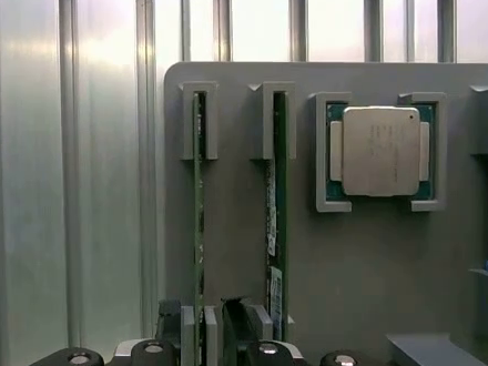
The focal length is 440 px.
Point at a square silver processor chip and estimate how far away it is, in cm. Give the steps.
Pixel: (379, 134)
Edge pixels: (381, 107), (381, 195)
Apparent size = 195 − 107 = 88 px
Real size ≈ 4.3 cm
Depth = focal length × real size ÷ apparent size = 440 × 4.3 ÷ 88 = 21.5 cm
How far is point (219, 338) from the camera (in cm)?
22.5
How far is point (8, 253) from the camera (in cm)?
22.6
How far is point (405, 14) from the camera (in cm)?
23.0
